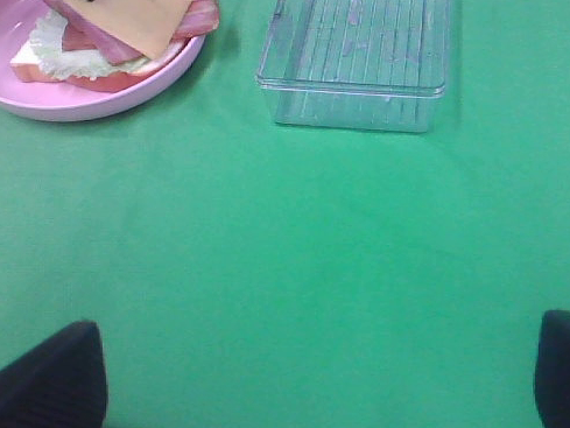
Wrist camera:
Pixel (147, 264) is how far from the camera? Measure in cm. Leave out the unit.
37.5
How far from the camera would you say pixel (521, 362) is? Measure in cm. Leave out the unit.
31.4
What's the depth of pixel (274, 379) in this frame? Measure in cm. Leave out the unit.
32.5
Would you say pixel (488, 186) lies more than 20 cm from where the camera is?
yes
